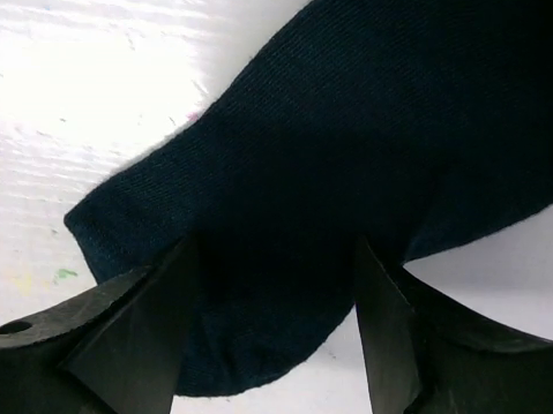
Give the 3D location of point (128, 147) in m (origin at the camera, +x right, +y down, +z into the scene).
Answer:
(-0.046, -0.019, 0.141)

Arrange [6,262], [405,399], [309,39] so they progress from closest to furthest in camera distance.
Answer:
[405,399]
[309,39]
[6,262]

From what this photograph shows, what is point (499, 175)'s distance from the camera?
0.133m

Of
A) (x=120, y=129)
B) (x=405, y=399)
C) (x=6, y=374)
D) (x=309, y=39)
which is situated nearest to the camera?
(x=6, y=374)

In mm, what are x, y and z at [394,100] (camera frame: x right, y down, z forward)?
(33, -30, 124)

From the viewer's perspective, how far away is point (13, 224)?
0.523ft

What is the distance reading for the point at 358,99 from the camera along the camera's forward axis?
12.5cm

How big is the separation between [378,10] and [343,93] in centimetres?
2.3

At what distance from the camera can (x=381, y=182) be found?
0.138 m

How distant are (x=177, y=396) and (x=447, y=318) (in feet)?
0.468

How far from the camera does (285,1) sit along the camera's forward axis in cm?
11.7

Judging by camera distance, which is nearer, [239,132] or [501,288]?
[239,132]

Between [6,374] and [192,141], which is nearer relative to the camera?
[6,374]

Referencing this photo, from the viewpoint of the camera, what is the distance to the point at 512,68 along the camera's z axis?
11.8 cm

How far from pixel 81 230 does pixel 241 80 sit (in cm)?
7.6

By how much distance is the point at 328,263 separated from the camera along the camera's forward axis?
15.5cm

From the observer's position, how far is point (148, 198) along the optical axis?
0.484 feet

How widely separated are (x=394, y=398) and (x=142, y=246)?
3.86 inches

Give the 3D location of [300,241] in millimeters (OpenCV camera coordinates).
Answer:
(8, 11, 151)

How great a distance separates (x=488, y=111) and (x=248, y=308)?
0.102 meters

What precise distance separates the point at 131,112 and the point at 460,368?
0.114m

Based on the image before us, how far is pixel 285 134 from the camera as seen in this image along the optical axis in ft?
0.435
